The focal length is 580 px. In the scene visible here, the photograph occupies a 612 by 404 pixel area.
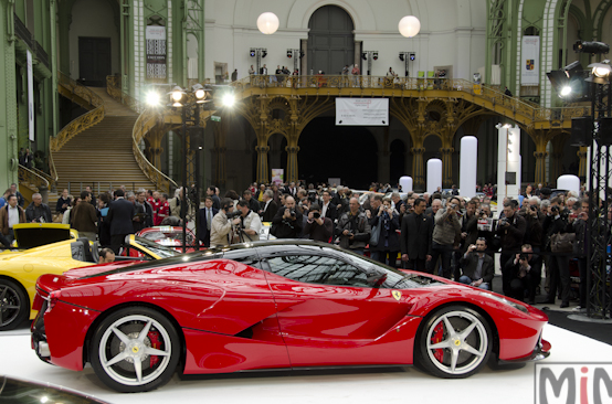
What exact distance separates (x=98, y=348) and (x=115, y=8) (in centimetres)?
3340

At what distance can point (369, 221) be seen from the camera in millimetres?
10022

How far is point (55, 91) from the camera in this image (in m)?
26.6

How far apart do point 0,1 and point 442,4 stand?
2573 cm

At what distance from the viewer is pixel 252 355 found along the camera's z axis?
14.5 feet

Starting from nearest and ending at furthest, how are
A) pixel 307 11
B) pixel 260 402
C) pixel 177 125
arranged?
pixel 260 402, pixel 177 125, pixel 307 11

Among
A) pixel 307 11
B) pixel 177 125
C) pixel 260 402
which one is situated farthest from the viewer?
pixel 307 11

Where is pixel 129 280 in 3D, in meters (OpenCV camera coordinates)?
(-1.34, 0.60, 4.40)

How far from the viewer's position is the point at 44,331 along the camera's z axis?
439 centimetres

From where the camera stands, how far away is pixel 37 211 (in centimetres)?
1247

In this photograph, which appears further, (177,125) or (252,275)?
(177,125)

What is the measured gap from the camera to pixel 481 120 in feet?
108

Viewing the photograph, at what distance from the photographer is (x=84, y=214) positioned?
12.1 m

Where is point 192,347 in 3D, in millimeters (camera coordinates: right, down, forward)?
(-854, 1095, 4343)

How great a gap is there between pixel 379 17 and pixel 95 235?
27932mm

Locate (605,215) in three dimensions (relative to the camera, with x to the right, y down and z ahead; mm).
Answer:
(3949, 182, 7573)

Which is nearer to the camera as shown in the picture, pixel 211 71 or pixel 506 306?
pixel 506 306

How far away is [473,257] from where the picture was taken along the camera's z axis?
8.75 m

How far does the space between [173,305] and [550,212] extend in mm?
7426

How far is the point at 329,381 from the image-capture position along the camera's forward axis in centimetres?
456

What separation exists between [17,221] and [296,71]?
2470cm

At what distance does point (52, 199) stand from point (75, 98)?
34.6 ft

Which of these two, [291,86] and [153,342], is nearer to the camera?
[153,342]
